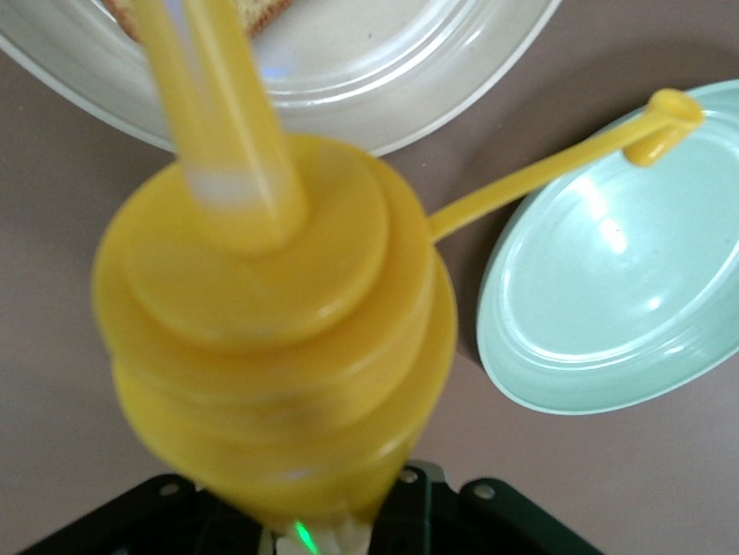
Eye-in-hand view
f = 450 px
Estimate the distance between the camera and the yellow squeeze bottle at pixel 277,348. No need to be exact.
Approximately 11cm.
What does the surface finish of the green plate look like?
It is smooth and glossy, with bright light reflections.
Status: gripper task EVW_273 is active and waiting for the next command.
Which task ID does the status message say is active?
EVW_273
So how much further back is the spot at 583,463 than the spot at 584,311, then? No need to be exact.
By about 11cm.
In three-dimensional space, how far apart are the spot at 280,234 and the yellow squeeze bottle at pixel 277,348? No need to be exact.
About 3cm, straight-line.
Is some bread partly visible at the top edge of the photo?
Yes, partly visible
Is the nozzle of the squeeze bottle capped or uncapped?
It looks uncapped, with its small tethered cap sticking out to the side.
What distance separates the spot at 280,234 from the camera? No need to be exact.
It's 10cm away.
